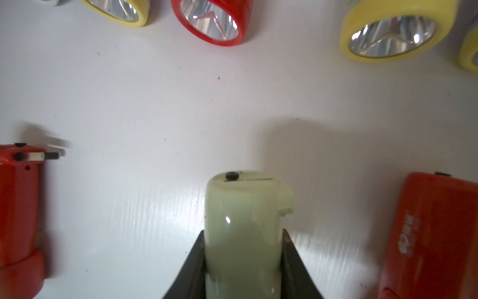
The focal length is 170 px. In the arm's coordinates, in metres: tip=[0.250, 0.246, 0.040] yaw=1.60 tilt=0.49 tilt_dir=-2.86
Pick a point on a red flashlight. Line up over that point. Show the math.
Red flashlight: pixel (216, 20)
Where the gripper would land: (249, 219)
Gap right in the image ≈ -0.021 m
Gap up in the image ≈ 0.129 m
Image right, in the arm's axes = (cos(yaw), sin(yaw)) = (cos(1.60), sin(1.60)) = (-0.029, 1.000)
Image up, in the arm's axes = (-sin(yaw), cos(yaw)) = (-1.000, -0.029)
Move = gap right · image right + gap up · image up = -0.021 · (-0.029, 1.000) + 0.129 · (-1.000, -0.029) = (-0.128, -0.025) m
New position = tip + move = (0.250, 0.246) + (-0.128, -0.025) = (0.122, 0.221) m
Distance to move = √((-0.128)² + (-0.025)²) = 0.130 m
Lined up to begin with (within 0.02 m)? 0.130 ≥ 0.02, so no
